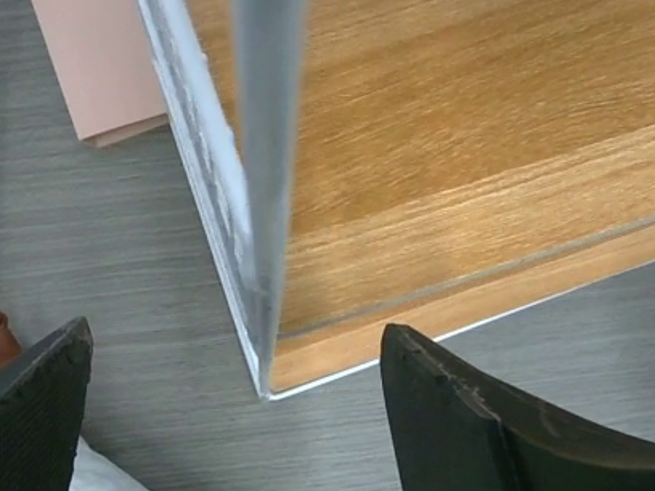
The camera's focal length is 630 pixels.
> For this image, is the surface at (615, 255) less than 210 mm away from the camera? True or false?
false
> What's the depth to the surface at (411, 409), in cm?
From where the picture was taken, the surface at (411, 409) is about 12.5 cm away.
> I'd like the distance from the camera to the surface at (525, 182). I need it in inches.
The camera is separated from the surface at (525, 182) by 6.7 in.
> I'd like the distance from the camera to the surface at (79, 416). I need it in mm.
From the lens, the surface at (79, 416) is about 133 mm away.
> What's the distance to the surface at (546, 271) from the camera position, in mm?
Seen from the camera, the surface at (546, 271) lies at a depth of 409 mm.
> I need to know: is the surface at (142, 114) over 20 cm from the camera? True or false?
true
